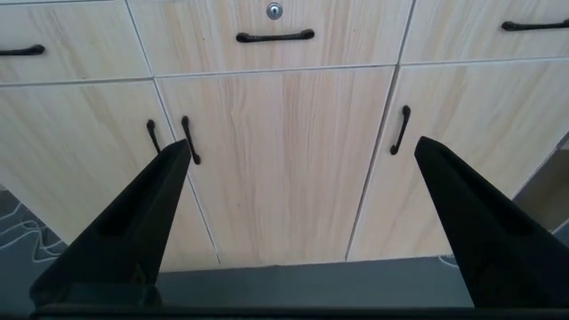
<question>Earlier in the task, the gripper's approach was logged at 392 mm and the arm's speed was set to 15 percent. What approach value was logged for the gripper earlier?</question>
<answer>It was 392 mm.</answer>
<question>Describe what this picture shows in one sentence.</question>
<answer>A dark gripper is in front of a light wood-grain cabinet with drawers above doors, all fitted with black handles.</answer>
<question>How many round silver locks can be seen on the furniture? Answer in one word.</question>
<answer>One</answer>
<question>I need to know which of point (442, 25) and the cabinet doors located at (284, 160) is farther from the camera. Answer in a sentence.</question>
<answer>Of point (442, 25) and the cabinet doors located at (284, 160), the one with the larger depth is the cabinet doors located at (284, 160).</answer>
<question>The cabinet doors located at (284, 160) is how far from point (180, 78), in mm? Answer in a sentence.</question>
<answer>Between point (180, 78) and the cabinet doors located at (284, 160), the distance is 304 mm.</answer>
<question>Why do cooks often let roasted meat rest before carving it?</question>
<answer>Resting helps the meat hold on to its juices when it is cut.</answer>
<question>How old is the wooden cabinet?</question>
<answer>I can't tell the cabinet's age from the photo.</answer>
